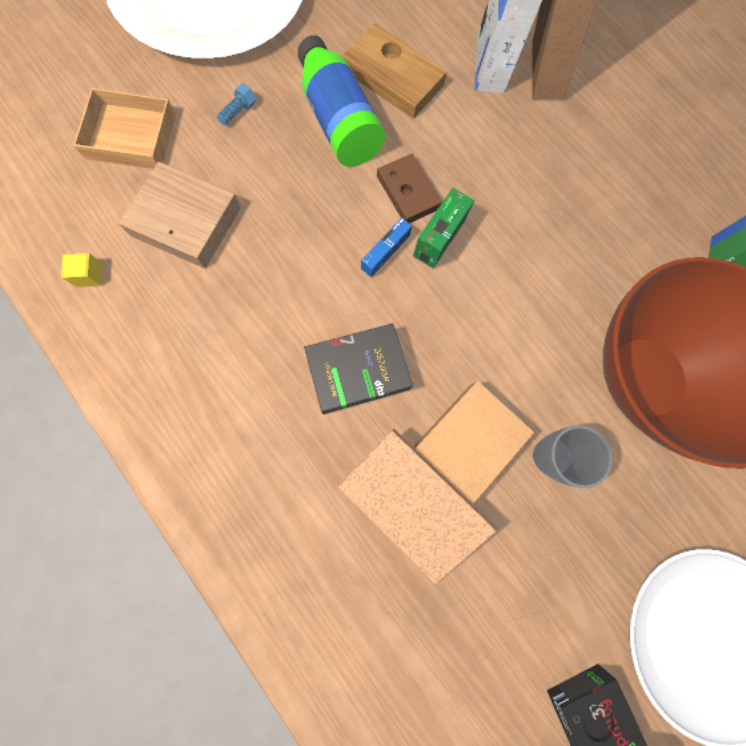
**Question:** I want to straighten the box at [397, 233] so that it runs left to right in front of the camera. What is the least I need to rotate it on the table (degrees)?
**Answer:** 50

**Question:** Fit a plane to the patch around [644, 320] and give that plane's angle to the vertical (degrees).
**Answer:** 35

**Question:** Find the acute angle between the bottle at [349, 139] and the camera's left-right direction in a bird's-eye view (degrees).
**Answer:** 65

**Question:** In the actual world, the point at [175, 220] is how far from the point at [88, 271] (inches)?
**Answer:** 4

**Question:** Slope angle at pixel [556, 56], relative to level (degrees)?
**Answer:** 90

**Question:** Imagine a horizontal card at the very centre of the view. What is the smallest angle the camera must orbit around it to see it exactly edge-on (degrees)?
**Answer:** 78

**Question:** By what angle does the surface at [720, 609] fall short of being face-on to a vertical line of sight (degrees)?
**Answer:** 0

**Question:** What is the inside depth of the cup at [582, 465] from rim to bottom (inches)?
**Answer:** 2

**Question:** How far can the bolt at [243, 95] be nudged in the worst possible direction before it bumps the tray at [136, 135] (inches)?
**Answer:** 2

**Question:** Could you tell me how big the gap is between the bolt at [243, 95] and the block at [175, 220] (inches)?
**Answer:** 3

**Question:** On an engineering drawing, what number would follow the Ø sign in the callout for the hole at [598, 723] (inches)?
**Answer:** 1

